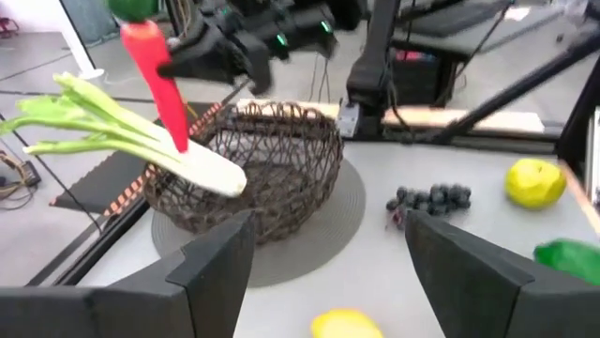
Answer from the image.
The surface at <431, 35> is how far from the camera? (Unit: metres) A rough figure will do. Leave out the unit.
0.99
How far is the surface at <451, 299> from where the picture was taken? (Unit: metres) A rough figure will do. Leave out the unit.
0.08
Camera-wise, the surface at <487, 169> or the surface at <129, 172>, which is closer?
surface at <487, 169>
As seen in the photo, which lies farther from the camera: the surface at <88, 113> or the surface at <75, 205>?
surface at <75, 205>
